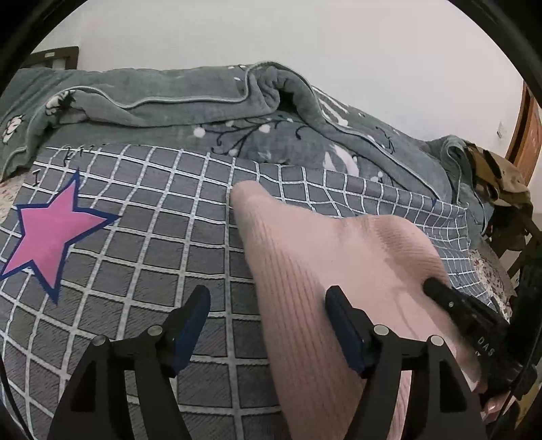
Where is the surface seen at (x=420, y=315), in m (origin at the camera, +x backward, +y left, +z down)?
(-0.138, -0.136, 0.071)

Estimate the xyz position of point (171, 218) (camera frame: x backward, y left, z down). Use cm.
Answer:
(-21.6, 10.7, -2.0)

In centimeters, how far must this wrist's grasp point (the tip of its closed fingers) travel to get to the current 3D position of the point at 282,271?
1.9

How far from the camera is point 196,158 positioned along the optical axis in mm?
281

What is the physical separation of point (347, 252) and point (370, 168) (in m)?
0.291

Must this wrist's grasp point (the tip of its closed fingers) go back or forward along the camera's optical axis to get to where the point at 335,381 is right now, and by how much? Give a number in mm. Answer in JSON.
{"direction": "back", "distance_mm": 46}

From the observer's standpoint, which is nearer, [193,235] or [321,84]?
[193,235]

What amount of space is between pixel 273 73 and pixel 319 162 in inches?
7.30

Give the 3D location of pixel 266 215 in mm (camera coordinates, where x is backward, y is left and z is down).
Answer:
(-194, 1, -19)

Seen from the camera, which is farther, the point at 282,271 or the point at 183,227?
the point at 183,227

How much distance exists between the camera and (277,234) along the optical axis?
17.4 centimetres

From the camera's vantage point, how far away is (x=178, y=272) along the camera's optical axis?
17.3cm

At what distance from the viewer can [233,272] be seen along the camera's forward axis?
0.630ft

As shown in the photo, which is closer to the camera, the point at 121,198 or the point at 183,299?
the point at 183,299

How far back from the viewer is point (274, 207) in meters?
0.211

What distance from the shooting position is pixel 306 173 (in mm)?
348

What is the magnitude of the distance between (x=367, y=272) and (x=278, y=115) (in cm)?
31.5

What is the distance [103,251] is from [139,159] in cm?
14.8

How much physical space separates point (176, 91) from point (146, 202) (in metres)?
0.220

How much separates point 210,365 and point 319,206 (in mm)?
272

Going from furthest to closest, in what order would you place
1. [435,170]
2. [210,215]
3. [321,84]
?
[321,84] → [435,170] → [210,215]

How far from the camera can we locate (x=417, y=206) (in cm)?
38.2

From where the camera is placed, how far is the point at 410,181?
395 millimetres

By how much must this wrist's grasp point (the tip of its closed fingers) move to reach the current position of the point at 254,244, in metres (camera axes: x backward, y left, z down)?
(-0.038, 0.010, -0.028)

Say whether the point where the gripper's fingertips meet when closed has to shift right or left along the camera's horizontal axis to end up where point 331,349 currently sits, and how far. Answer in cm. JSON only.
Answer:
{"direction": "right", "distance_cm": 3.5}

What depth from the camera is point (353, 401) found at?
0.074 m

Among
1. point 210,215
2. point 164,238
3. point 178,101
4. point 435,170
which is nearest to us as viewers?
point 164,238
